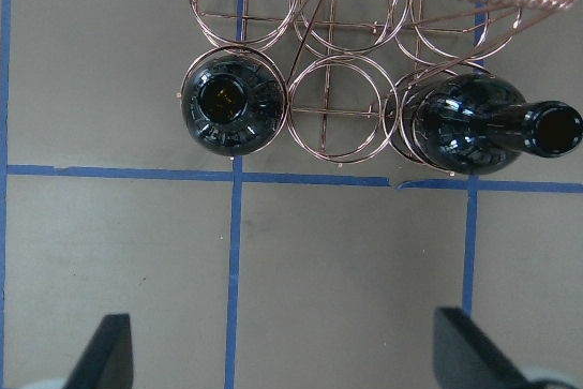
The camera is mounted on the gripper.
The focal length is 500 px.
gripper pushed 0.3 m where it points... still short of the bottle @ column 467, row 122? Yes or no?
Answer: no
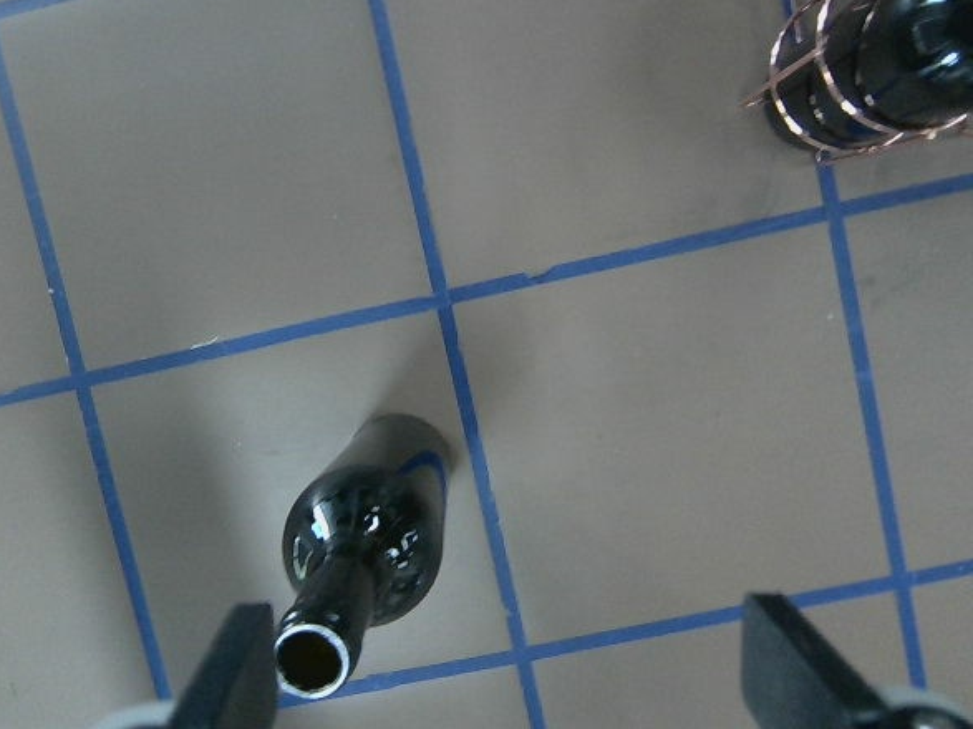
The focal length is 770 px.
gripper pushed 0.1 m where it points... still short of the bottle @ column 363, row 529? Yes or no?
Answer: yes
